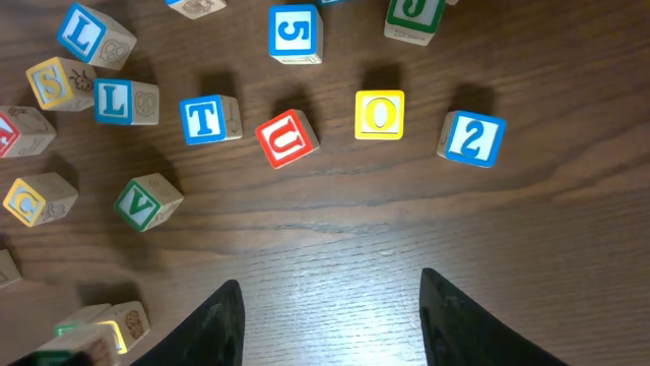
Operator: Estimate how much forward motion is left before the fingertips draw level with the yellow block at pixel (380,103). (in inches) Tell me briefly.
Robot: Estimated 5.2 inches.
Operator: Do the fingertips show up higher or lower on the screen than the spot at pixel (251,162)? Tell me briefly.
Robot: The fingertips are lower in the shot.
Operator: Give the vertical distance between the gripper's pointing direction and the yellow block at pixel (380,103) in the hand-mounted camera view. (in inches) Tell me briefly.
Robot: Go 1.2 inches up.
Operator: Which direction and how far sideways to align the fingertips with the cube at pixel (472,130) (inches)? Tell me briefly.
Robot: Just about 3.5 inches right.
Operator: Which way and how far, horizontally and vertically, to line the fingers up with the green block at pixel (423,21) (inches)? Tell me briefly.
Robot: Translate 2.3 inches right and 3.0 inches up.
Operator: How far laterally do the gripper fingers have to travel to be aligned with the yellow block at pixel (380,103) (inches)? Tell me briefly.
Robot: Probably 1.4 inches right.
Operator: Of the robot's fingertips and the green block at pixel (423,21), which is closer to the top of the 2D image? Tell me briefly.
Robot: The green block at pixel (423,21) is nearer the top of the 2D image than the robot's fingertips.
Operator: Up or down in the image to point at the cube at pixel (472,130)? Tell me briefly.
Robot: Move the hand up.
